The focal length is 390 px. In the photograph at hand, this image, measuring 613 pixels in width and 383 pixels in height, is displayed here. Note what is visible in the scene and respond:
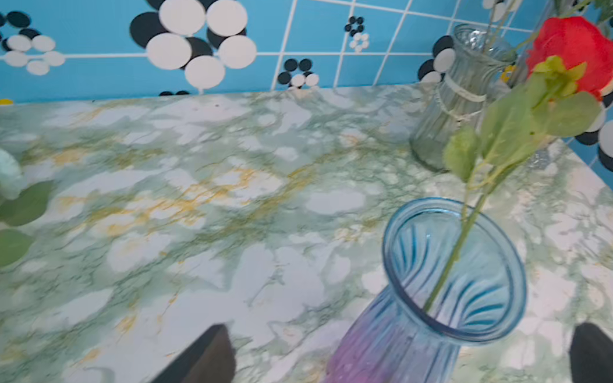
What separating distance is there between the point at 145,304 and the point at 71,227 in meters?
0.121

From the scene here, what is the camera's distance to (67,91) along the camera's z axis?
23.68 inches

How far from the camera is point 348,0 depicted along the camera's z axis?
62.1 cm

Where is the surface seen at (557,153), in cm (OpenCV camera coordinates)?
(52.7, -6.9, 73.0)

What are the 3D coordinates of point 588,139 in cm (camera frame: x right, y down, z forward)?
(63.0, -10.1, 75.8)

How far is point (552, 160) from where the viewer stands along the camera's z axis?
70.5cm

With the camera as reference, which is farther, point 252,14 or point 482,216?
point 252,14

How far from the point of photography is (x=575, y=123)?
0.261m

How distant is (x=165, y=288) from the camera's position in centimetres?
45.9

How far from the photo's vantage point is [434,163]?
2.045ft

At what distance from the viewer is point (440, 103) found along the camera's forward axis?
567 millimetres

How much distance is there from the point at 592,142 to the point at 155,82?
0.862 m

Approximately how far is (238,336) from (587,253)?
0.524 metres

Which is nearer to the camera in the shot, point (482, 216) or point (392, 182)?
point (482, 216)

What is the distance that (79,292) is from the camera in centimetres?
44.9

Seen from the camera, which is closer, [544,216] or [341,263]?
[341,263]

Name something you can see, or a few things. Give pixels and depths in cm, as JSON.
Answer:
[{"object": "red rose", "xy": [572, 52], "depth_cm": 27.6}]

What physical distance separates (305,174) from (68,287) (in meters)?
0.279
